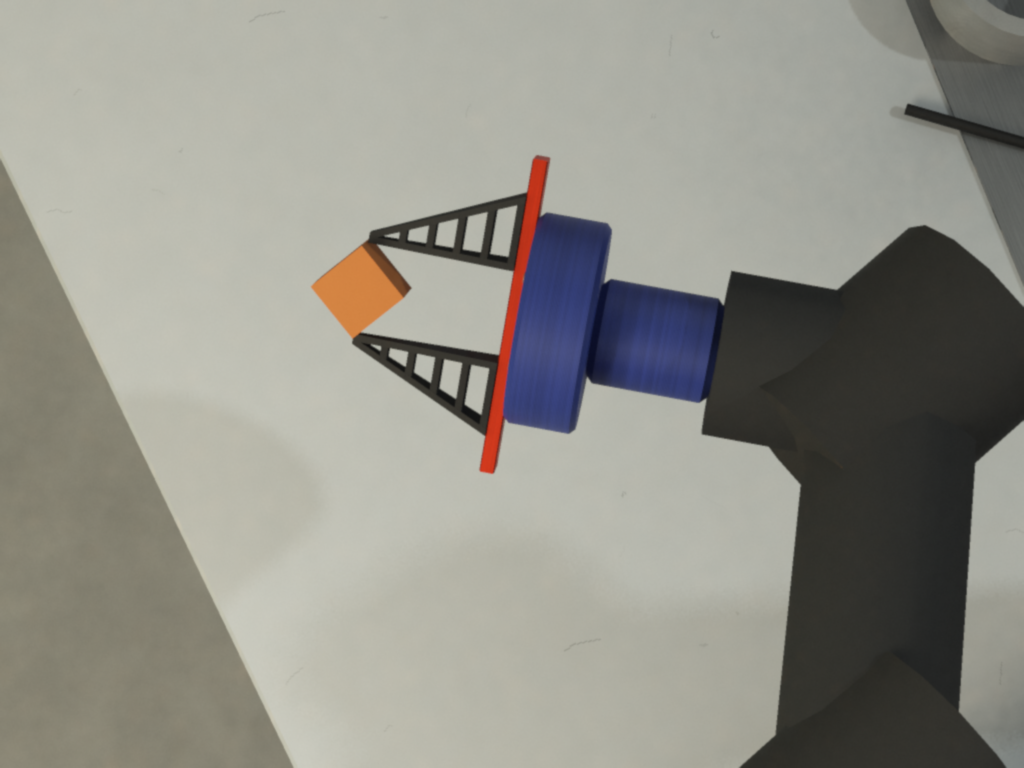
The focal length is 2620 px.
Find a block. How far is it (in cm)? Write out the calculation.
Location: (361, 288)
Edges: (331, 312), (391, 263)
Apparent span = √((391 − 331)² + (312 − 263)²) = 77 px
Real span ≈ 3.1 cm
Depth = focal length × real span / apparent span = 2620 × 3.1 / 77 = 105.5 cm
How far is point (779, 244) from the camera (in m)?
1.345
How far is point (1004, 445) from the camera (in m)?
1.331
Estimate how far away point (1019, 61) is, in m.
1.355
